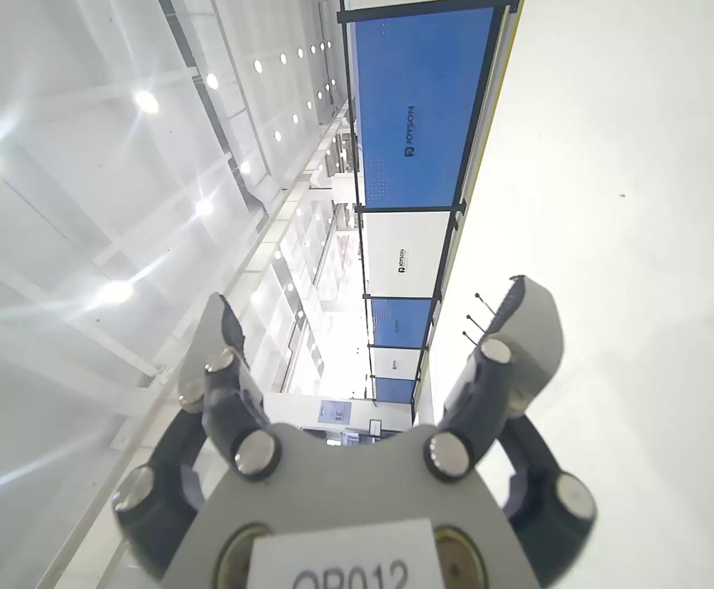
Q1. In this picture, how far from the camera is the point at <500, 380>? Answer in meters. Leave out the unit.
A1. 0.071

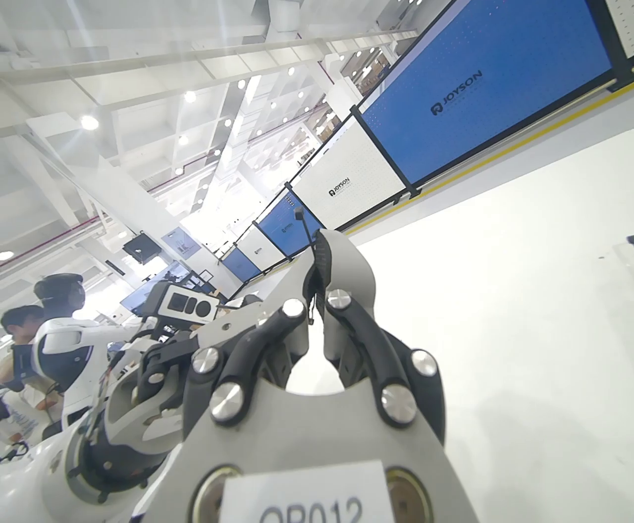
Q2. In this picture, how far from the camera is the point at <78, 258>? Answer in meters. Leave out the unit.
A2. 3.970

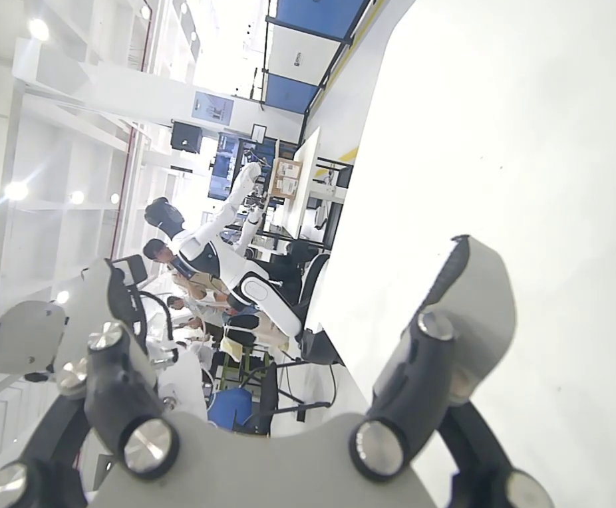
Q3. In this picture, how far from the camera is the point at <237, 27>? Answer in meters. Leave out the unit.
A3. 4.739

